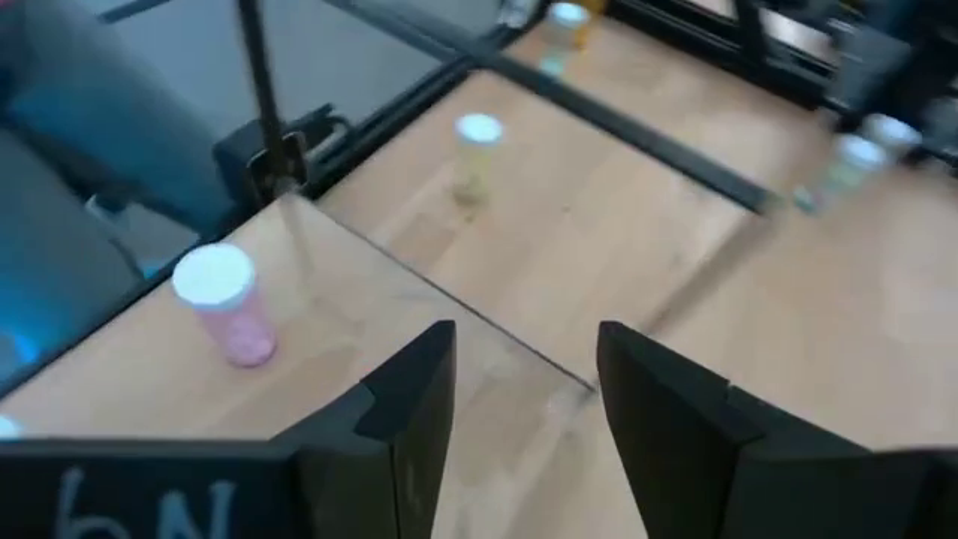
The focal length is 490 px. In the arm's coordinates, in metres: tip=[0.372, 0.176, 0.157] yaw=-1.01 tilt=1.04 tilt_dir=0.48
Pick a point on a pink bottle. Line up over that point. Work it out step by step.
Pink bottle: at (225, 306)
Where the gripper would land: (457, 488)
Gap right in the picture ~ -0.092 m
Gap up in the picture ~ 0.042 m
Picture right, in the arm's axes = (cos(yaw), sin(yaw)) = (cos(-1.01), sin(-1.01)) = (0.532, -0.847)
Picture up, in the arm's axes = (-sin(yaw), cos(yaw)) = (0.847, 0.532)
Move = gap right * picture right + gap up * picture up = -0.092 * (0.532, -0.847) + 0.042 * (0.847, 0.532) = (-0.013, 0.100) m
Target = tip + move = (0.372, 0.176) + (-0.013, 0.100) = (0.359, 0.276) m
Length of the move = sqrt((-0.013)**2 + 0.100**2) = 0.101 m
Lined up before moving (within 0.02 m)? 0.101 >= 0.02, so no
